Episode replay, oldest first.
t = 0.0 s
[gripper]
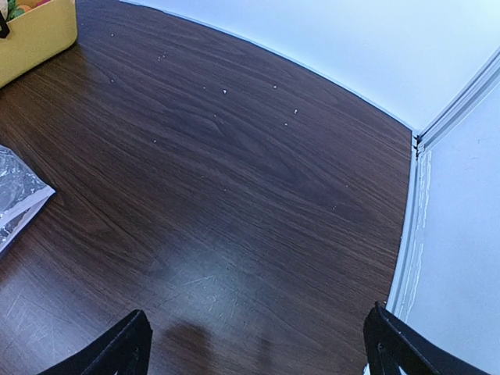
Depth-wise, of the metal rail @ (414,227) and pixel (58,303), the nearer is pixel (58,303).
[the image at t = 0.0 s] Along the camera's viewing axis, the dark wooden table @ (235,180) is 317 millimetres out.
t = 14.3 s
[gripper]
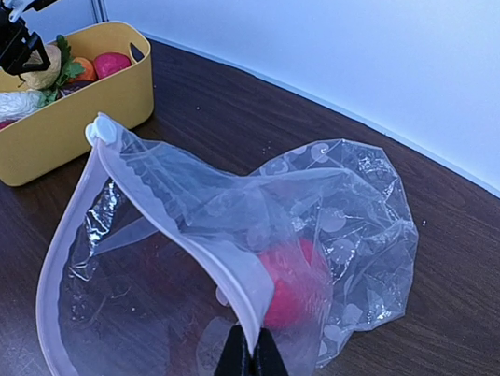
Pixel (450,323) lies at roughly 298 millimetres from the camera.
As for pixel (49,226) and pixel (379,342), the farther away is pixel (49,226).
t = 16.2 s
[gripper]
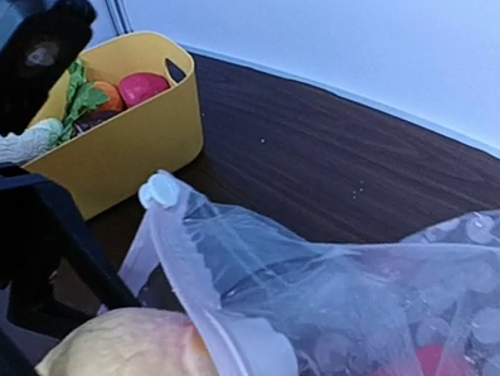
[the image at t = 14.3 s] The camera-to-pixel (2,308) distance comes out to 288 millimetres.
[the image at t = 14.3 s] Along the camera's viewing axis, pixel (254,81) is 556 millimetres out.
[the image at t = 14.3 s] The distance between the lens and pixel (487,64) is 328 millimetres.
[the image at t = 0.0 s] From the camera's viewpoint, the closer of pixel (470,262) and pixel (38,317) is pixel (38,317).
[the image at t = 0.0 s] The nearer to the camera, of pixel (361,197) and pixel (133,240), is pixel (133,240).
